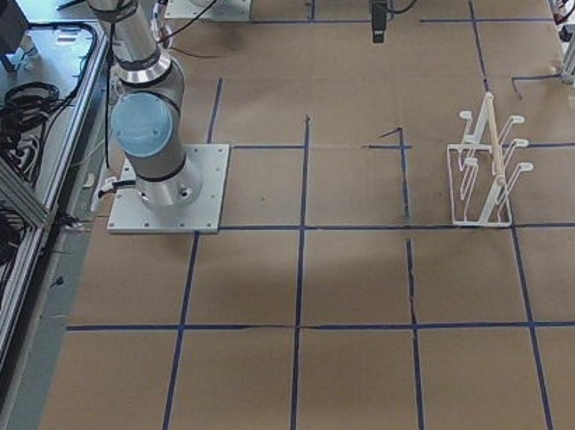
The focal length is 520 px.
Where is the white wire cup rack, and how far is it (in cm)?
(484, 172), 123.4 cm
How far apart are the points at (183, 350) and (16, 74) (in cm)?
207.1
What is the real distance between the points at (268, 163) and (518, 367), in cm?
74.0
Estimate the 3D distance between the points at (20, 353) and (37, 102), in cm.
111.2
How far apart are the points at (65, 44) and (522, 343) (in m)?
2.540
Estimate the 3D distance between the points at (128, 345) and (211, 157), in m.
0.485
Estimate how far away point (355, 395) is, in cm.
99.5
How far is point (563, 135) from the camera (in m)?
1.307
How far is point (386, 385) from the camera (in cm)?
100.2
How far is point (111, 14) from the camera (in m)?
0.941
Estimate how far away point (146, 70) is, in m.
1.058
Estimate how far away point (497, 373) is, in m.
1.008
